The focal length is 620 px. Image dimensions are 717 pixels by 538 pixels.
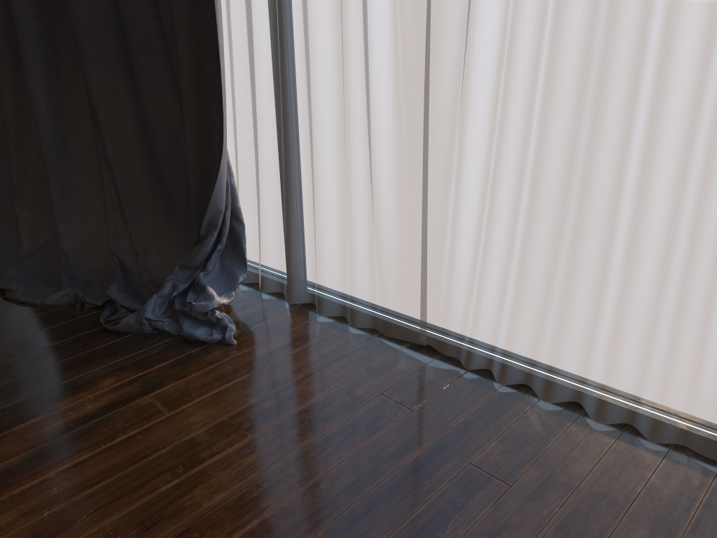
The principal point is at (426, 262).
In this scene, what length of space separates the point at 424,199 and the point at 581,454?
88 cm

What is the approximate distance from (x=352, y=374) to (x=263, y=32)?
1186mm

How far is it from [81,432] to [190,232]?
971mm

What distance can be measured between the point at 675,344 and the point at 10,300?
95.7 inches

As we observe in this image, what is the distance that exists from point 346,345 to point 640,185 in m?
1.16

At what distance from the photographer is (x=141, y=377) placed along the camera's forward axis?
197cm

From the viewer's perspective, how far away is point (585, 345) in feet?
5.94

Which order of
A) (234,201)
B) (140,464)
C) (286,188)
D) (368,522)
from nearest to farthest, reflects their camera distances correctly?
(368,522) → (140,464) → (286,188) → (234,201)

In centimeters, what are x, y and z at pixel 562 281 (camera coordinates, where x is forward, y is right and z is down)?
(174, 38, 5)

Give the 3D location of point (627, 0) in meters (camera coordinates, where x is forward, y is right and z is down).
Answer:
(1.43, 0.47, -0.61)

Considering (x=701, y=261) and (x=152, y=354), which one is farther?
(x=152, y=354)

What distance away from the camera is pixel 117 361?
6.73ft

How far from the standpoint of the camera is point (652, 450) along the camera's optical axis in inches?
67.6

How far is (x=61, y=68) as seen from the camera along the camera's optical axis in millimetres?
2487

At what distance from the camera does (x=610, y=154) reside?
158cm

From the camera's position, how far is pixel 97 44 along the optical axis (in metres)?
2.34

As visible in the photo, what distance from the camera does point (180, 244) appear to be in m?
2.52

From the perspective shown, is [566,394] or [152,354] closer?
[566,394]

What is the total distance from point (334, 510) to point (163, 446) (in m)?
0.54

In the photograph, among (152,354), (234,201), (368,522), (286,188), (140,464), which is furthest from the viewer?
(234,201)

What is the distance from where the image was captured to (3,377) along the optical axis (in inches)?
76.6

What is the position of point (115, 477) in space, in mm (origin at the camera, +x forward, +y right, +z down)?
(1566, -790, 545)

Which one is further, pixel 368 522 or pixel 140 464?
pixel 140 464
